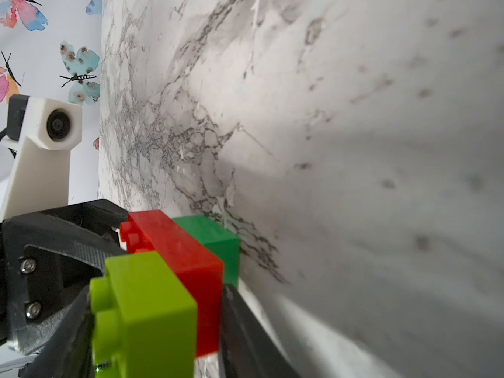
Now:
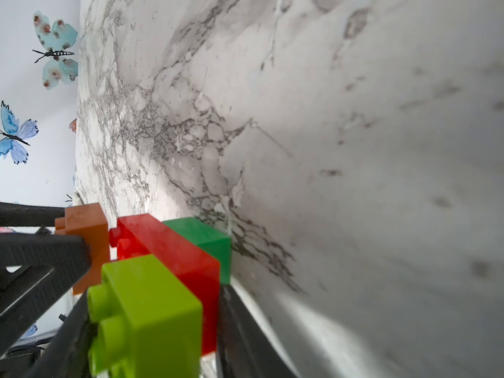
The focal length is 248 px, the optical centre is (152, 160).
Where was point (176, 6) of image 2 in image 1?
[176, 27]
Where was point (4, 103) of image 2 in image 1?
hidden
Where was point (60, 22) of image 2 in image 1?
[84, 49]
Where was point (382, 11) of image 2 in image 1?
[332, 19]
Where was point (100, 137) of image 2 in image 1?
[118, 152]
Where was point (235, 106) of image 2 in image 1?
[225, 112]
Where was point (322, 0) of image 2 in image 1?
[287, 13]
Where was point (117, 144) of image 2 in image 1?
[132, 157]
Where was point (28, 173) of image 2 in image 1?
hidden
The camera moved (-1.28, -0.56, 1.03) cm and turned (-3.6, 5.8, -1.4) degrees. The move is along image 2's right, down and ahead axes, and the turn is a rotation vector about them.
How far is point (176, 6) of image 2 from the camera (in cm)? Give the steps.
Match in image 1: (176, 27)
Lens distortion: small, but non-square pixels can throw off triangulation
Estimated depth: about 15.3 cm
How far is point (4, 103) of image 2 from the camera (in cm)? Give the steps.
Match in image 1: hidden, so can't triangulate
Estimated depth: about 59.7 cm
